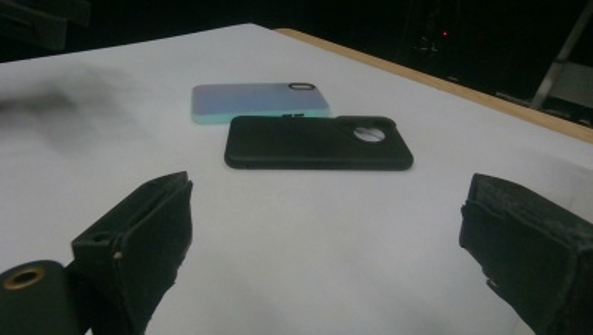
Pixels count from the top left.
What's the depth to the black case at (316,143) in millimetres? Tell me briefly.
About 294 mm.
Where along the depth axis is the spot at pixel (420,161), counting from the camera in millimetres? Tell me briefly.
About 301 mm from the camera.
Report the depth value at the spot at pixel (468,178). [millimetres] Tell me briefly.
284 mm or so.
